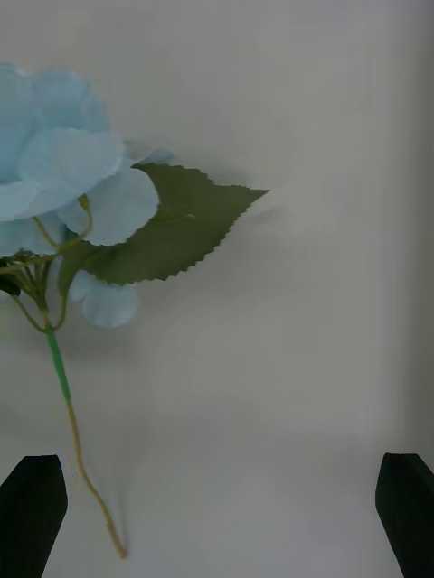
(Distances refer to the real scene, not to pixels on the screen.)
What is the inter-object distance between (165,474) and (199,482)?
24 mm

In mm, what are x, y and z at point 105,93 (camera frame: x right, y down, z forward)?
(-58, -108, 192)

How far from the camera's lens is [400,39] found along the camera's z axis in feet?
0.527

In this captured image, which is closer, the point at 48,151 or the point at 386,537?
the point at 48,151

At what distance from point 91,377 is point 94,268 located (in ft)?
0.251

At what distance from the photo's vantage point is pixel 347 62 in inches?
6.56

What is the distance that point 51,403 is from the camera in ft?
0.803

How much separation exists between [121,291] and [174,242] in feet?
0.153

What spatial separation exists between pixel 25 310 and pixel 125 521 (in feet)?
0.548

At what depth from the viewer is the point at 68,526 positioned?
0.267 metres

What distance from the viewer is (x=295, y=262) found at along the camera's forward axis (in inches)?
7.54

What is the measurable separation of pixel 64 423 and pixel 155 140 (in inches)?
7.73

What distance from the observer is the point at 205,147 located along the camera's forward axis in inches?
7.41

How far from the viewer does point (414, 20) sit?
15.8 centimetres

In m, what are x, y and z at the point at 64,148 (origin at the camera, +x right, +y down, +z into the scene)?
(-0.050, -0.048, 0.119)

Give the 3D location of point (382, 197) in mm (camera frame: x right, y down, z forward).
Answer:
(85, -46, 176)

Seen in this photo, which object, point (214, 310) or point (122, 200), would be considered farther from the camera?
point (214, 310)

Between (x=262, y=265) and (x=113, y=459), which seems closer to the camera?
(x=262, y=265)

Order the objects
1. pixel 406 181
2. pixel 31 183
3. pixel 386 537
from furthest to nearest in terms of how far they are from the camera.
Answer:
pixel 386 537 > pixel 406 181 > pixel 31 183

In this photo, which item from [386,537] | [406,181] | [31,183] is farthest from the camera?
[386,537]

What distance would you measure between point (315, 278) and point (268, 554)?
0.621 feet

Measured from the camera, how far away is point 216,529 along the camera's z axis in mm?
240

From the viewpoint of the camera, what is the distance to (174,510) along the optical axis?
0.243m
